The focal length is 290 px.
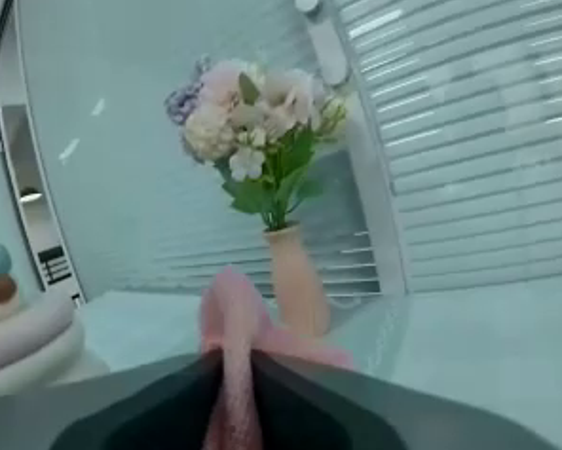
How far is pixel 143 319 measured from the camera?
49.5 centimetres

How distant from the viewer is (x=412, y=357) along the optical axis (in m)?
0.25

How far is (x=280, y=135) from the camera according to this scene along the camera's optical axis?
0.22 m

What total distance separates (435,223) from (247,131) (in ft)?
0.81

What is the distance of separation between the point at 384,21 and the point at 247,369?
36.3cm

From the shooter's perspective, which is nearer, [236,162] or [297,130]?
[236,162]

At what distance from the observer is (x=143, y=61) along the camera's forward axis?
47.5cm

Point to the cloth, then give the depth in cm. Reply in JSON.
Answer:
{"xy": [232, 420], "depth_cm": 9.3}

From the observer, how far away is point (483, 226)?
300 mm

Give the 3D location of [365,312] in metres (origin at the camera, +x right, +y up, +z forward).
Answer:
(0.105, -0.107, 0.347)

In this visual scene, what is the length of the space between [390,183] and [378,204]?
29 millimetres

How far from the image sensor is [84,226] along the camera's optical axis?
2.572ft

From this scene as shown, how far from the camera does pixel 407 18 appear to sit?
0.27 meters

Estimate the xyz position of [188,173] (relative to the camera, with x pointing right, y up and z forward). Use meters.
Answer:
(-0.168, 0.095, 0.501)

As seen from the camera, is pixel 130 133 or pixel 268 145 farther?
pixel 130 133

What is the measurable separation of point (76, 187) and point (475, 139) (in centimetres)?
96.4

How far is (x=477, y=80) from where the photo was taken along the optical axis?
25.9 centimetres

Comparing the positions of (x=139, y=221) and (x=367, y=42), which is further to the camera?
(x=139, y=221)
